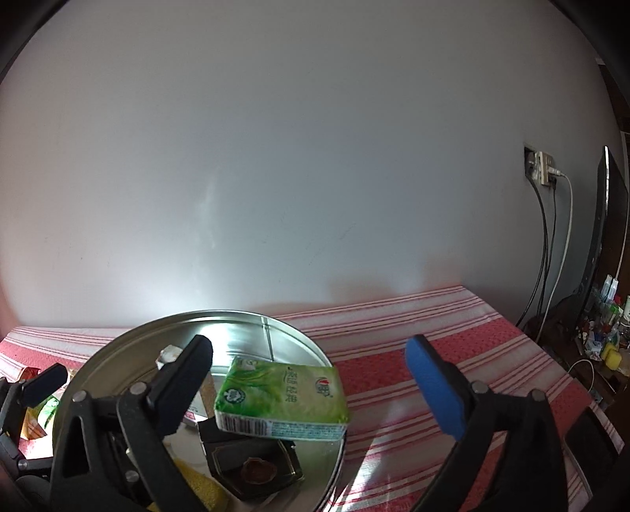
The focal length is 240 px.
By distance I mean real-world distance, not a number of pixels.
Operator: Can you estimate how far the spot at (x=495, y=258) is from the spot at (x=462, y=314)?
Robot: about 204 millimetres
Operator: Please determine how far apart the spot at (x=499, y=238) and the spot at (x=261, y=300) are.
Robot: about 478 millimetres
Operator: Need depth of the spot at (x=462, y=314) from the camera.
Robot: about 310 millimetres
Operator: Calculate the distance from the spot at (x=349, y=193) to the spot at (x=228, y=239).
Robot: about 174 millimetres
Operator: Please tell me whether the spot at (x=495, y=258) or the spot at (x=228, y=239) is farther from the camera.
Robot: the spot at (x=495, y=258)
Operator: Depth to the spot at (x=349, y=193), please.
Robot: about 309 millimetres
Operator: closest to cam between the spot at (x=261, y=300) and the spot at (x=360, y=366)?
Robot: the spot at (x=360, y=366)
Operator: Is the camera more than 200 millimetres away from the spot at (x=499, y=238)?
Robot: yes
